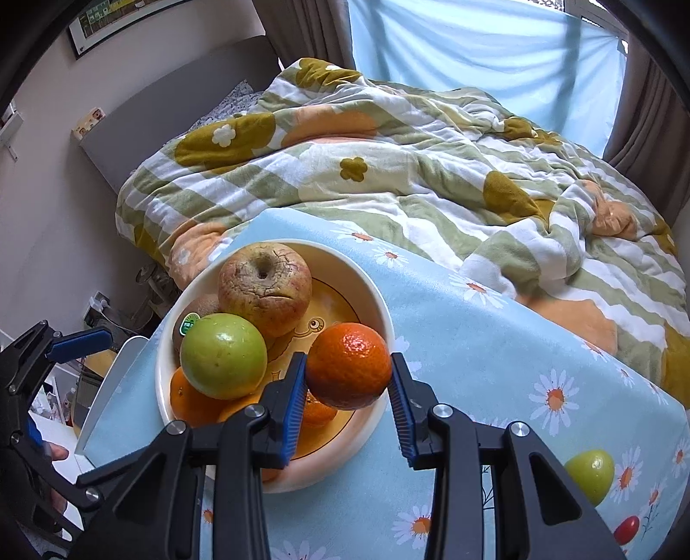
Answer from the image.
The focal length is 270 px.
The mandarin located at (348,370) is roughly 3.4cm across.
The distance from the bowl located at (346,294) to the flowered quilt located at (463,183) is 44.6cm.
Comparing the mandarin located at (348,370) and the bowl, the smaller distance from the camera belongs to the mandarin.
